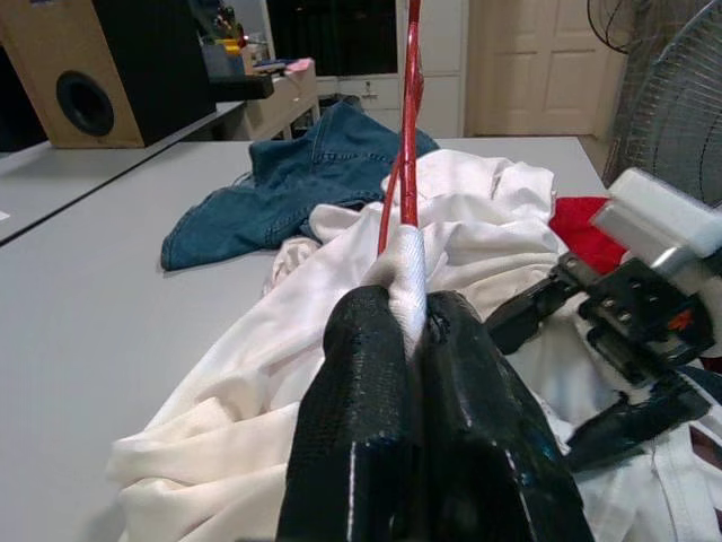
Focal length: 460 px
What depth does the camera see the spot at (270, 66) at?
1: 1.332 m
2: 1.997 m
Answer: 1
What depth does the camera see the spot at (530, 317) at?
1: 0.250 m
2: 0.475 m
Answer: 1
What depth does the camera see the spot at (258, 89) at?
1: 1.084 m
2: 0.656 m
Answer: 1
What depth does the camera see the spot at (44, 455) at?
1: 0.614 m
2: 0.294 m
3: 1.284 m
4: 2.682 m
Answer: 2
